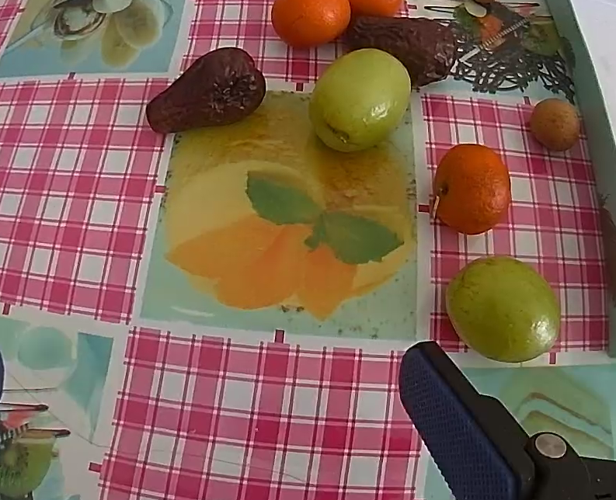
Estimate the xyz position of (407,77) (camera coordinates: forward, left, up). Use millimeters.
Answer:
(198, -46, 74)

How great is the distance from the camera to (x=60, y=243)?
0.193 meters

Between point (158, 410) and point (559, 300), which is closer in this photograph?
point (158, 410)

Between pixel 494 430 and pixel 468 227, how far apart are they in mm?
118

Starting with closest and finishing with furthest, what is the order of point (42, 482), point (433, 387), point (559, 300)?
point (433, 387) < point (42, 482) < point (559, 300)

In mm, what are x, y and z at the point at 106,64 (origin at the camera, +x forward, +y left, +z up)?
(223, 104, 99)

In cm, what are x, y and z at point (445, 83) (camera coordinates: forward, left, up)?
(22.8, -7.4, 8.2)

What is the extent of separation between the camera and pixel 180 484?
0.539 feet

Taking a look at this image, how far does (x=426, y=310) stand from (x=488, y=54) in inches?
5.72

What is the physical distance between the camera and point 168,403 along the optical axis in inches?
6.92

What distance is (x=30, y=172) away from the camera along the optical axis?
0.665ft

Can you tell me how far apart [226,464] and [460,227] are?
0.130 m

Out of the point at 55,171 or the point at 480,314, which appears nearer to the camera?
the point at 480,314

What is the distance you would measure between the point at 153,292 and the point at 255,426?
0.228ft

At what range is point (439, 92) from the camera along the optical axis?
0.227m

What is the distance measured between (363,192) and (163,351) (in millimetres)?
108

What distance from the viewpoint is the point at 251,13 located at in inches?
9.34

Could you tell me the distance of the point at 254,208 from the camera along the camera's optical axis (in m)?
0.203

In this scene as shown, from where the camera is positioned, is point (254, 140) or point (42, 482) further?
point (254, 140)

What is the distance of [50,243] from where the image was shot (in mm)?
192

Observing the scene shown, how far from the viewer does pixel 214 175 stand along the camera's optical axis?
0.207 meters

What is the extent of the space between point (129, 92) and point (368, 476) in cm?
20.8

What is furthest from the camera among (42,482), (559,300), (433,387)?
(559,300)
